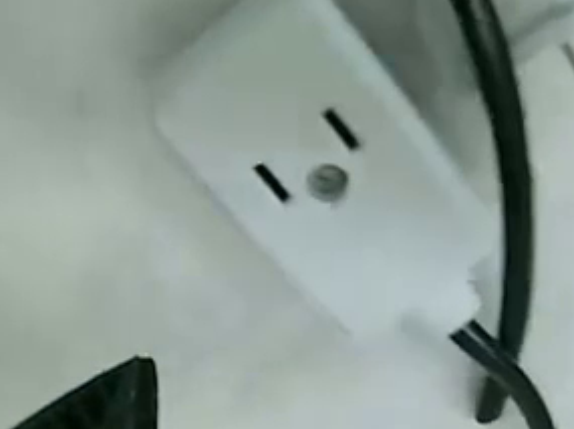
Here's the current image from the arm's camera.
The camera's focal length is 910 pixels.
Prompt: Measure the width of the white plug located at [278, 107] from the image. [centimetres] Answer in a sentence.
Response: The real width of the white plug located at [278, 107] is roughly 2.9 cm.

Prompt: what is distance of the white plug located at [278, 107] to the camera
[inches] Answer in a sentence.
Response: The white plug located at [278, 107] sits 4.9 in from the camera.

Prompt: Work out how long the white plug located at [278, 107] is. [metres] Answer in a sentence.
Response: Based on the photo, the length of the white plug located at [278, 107] is estimated at 0.060 m.

